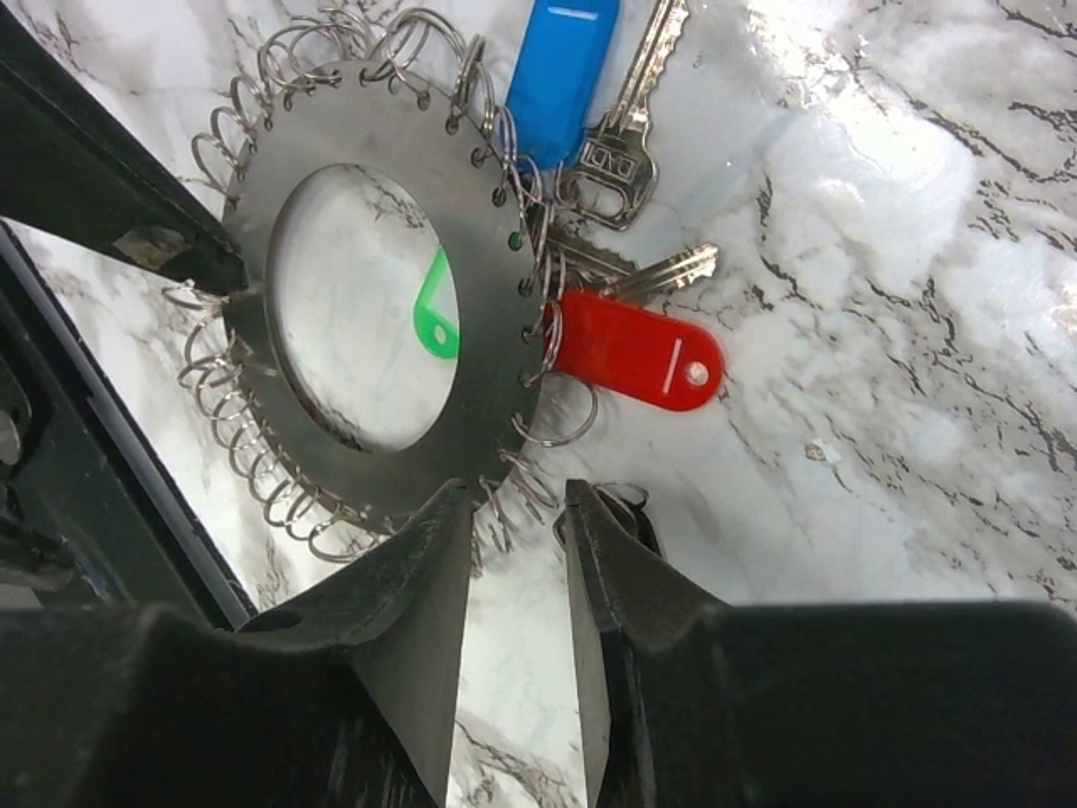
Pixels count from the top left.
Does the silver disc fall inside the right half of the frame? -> No.
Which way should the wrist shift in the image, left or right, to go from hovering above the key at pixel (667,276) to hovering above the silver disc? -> Left.
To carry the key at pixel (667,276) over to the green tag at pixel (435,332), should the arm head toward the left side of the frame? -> Yes.
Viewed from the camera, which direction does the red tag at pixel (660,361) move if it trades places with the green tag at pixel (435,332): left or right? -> Left.
